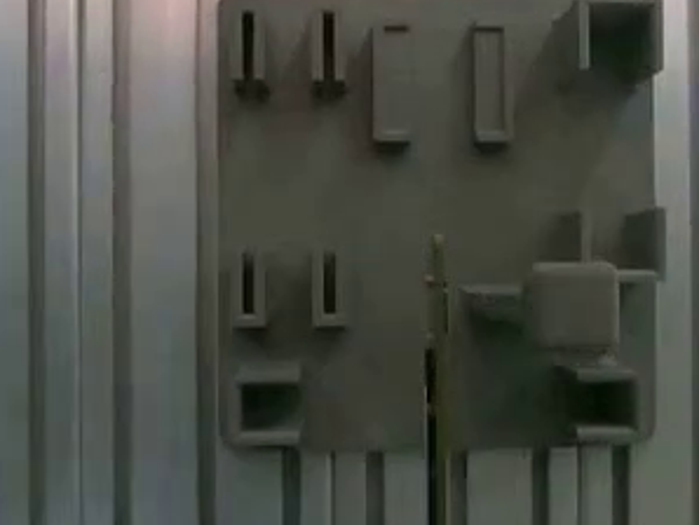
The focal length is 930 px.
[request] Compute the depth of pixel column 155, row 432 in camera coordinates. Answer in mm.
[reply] 438mm
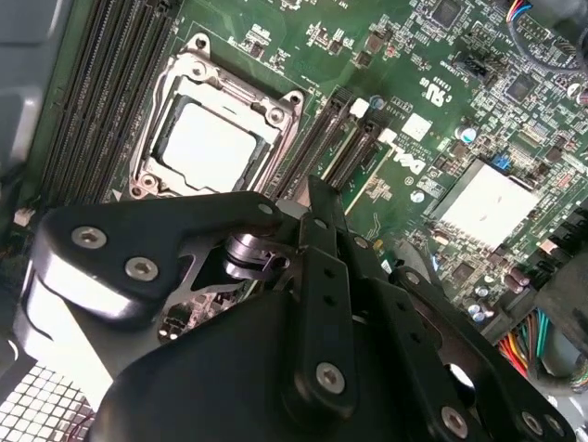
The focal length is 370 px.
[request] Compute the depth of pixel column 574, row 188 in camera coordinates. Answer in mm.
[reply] 222mm
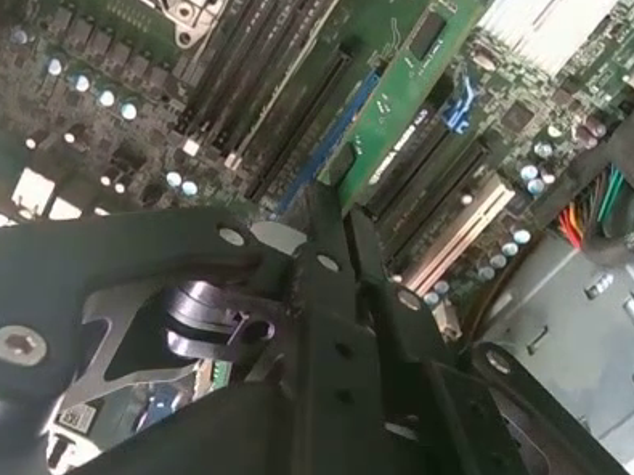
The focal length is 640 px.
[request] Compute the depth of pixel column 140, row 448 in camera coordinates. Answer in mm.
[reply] 72mm
